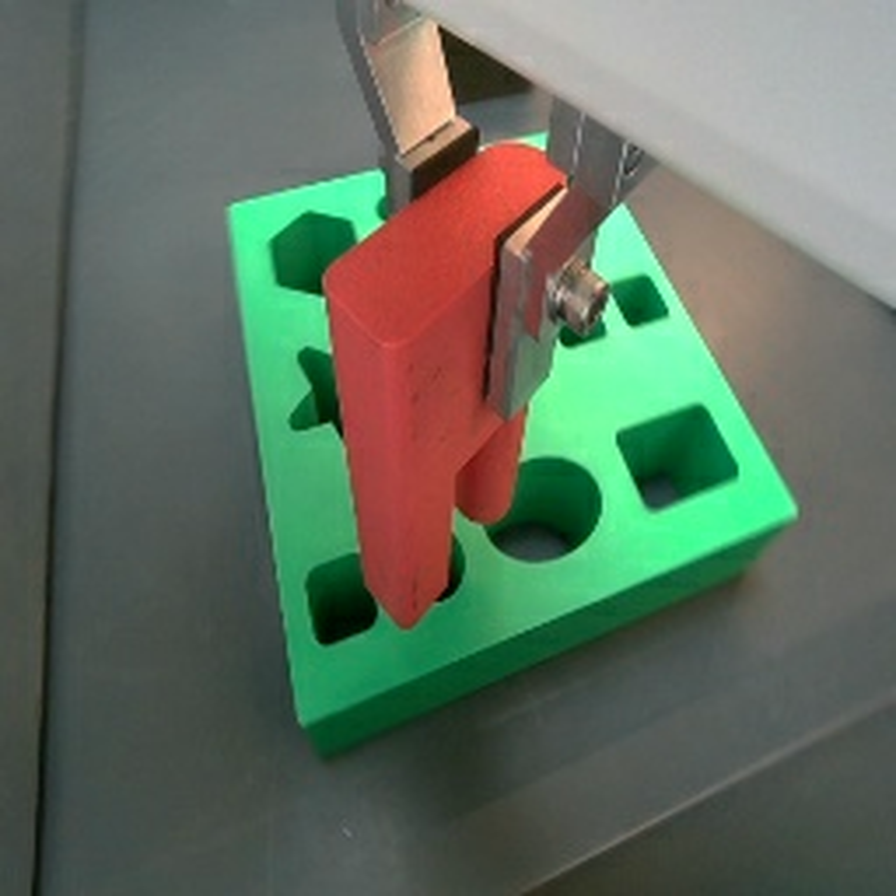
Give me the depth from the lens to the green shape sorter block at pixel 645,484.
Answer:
approx. 0.305 metres
